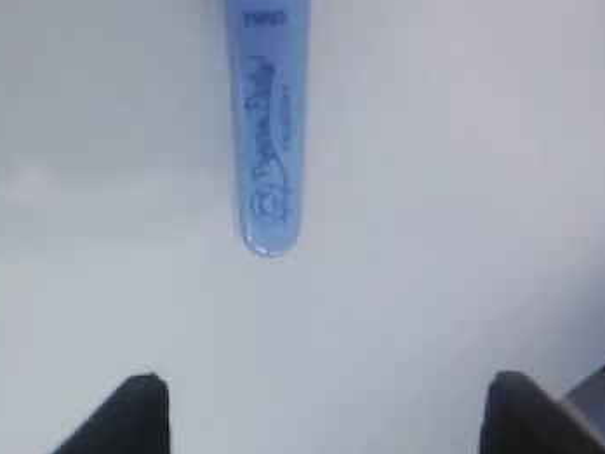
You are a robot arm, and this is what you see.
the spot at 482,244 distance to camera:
0.220 m
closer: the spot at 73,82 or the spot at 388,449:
the spot at 73,82
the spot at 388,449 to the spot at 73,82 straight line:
0.137 m
